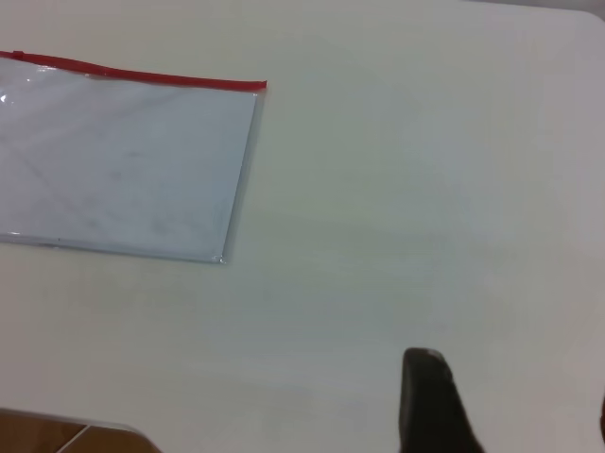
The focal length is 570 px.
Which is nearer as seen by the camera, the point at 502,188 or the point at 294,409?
the point at 294,409

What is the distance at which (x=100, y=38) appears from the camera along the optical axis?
682 millimetres

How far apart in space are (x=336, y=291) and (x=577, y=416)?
214mm

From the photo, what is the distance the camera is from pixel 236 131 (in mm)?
606

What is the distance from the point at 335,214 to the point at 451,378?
18.3 cm

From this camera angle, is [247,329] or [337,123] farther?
[337,123]

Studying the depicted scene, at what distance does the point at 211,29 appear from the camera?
687 mm

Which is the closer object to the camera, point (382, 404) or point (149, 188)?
point (382, 404)

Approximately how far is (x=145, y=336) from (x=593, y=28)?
0.608 m

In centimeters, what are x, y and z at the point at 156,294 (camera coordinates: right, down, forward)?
(-12.6, 5.7, 51.7)

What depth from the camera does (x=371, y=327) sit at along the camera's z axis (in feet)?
1.627

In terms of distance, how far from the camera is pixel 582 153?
1.922ft

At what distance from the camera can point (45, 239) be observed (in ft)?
1.786

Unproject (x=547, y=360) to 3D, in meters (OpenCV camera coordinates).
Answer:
(0.206, 0.106, 0.478)

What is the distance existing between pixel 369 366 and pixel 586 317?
0.192m

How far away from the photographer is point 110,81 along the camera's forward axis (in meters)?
0.646

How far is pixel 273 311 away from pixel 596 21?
1.725 ft

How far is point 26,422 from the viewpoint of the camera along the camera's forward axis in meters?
0.464

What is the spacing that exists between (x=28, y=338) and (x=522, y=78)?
0.563m

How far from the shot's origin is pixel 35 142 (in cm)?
60.4

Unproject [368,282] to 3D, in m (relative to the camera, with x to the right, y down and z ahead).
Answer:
(0.064, 0.046, 0.518)
